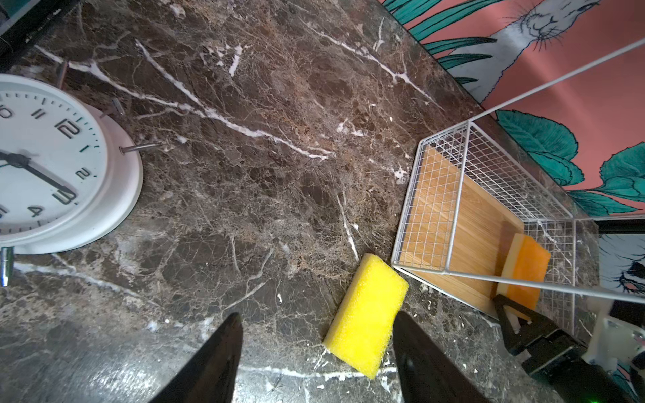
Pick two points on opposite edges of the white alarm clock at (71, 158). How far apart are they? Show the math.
True size ≈ 10.6 cm
Opposite edges: (71, 96), (71, 249)
Size in the image = 249 - 96 = 153 px
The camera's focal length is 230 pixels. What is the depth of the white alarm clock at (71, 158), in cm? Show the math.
Depth = focal length · true size / size in the image = 230 · 10.6 / 153 = 15.9 cm
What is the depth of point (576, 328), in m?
0.51
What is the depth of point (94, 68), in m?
0.21
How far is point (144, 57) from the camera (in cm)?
22.6
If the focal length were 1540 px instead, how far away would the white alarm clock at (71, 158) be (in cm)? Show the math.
Depth = focal length · true size / size in the image = 1540 · 10.6 / 153 = 106.7 cm
